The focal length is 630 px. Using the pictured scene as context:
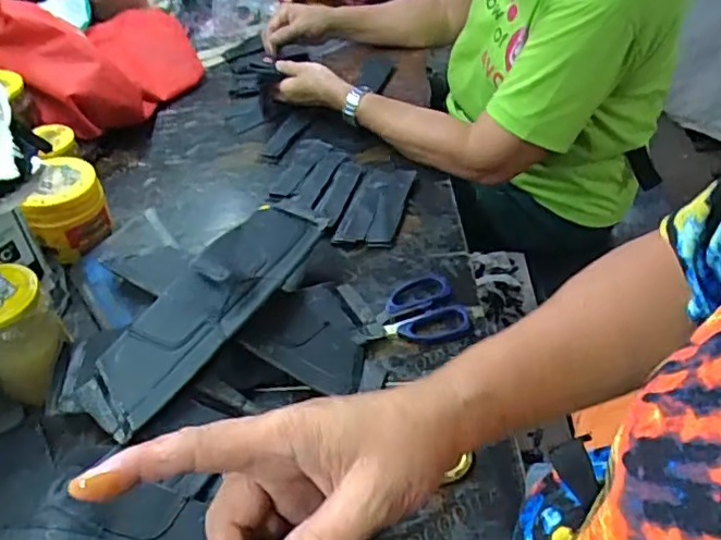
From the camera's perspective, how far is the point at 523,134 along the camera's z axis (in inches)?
30.87

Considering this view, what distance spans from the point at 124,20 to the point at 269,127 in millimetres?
368

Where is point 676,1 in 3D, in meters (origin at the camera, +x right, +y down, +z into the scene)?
(0.376, -0.319, 0.750)

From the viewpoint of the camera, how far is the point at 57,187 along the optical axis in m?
0.70

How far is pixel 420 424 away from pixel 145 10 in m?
1.06

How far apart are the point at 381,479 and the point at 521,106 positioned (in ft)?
2.05

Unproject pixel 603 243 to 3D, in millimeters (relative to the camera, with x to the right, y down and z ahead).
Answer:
(398, -44, 1030)

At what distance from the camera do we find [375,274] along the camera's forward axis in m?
0.74

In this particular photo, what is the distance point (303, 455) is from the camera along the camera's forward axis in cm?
26.7

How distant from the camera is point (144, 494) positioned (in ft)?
1.66

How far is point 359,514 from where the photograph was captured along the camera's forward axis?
257mm

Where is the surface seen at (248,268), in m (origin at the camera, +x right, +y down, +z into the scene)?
(-0.113, -0.002, 0.641)

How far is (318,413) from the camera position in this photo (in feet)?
0.90

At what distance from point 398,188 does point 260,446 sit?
600 millimetres

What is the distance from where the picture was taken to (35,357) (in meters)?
0.58

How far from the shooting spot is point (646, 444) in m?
0.24

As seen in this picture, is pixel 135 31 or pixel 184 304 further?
pixel 135 31

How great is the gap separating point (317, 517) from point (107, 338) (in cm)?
42.3

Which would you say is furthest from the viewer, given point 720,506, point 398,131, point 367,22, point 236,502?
point 367,22

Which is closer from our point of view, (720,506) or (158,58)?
(720,506)

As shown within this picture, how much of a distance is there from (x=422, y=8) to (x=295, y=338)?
68.6 cm

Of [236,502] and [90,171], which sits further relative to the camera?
[90,171]

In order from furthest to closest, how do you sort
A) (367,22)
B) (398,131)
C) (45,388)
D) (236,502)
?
(367,22), (398,131), (45,388), (236,502)
